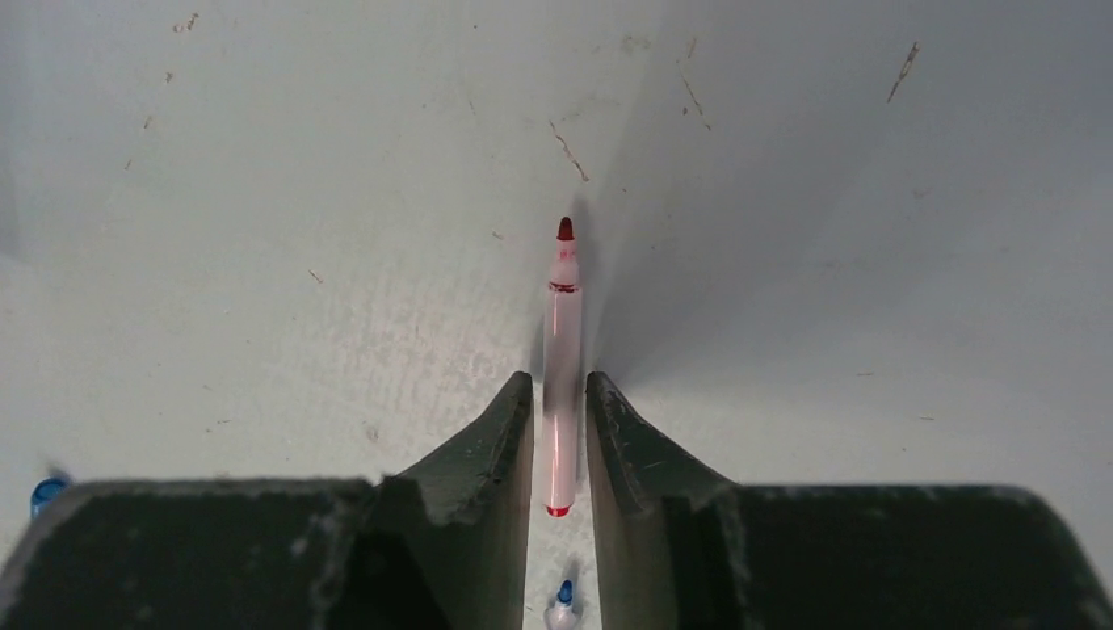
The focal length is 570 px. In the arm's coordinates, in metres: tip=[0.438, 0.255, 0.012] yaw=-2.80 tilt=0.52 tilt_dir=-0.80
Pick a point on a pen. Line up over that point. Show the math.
Pen: at (566, 295)
Where the gripper would land: (558, 383)
Gap right in the image: about 0.003 m
Gap up in the image: about 0.026 m
Image right, in the arm's axes = (cos(yaw), sin(yaw)) = (cos(-2.80), sin(-2.80)) = (-0.942, -0.335)
Image up, in the arm's axes = (-sin(yaw), cos(yaw)) = (0.335, -0.942)
Move = gap right * image right + gap up * image up = 0.003 * (-0.942, -0.335) + 0.026 * (0.335, -0.942) = (0.006, -0.025) m
Goal = tip + move = (0.438, 0.255) + (0.006, -0.025) = (0.444, 0.230) m
Length of the move = sqrt(0.006^2 + (-0.025)^2) = 0.026 m
Lined up before the move (within 0.02 m)? 0.026 >= 0.02, so no
